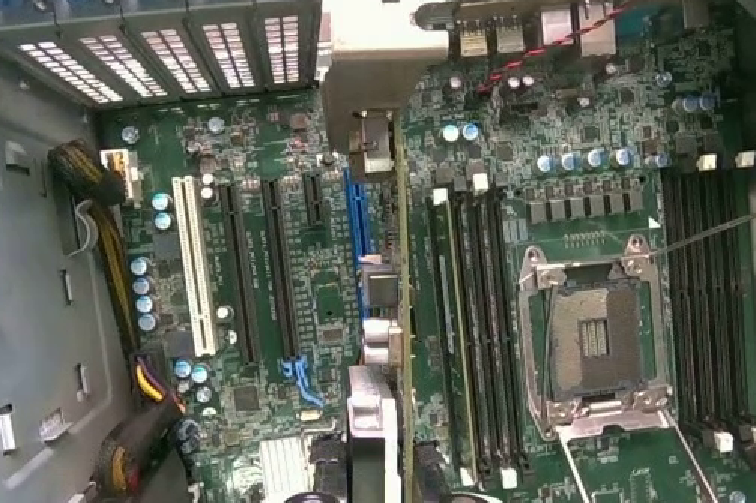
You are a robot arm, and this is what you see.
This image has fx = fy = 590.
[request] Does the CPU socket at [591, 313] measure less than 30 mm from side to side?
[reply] no
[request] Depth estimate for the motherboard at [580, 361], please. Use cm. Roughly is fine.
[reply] about 31 cm
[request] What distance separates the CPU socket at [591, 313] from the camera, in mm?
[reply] about 306 mm
